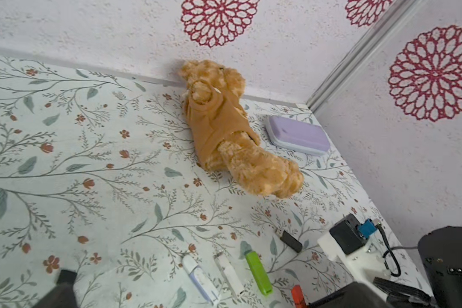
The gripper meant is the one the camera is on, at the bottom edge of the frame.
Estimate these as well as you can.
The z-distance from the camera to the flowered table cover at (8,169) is 36.1 cm.
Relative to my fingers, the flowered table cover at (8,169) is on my left.
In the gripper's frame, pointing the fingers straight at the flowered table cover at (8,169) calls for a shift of 26.2 cm to the left and 11.0 cm down.
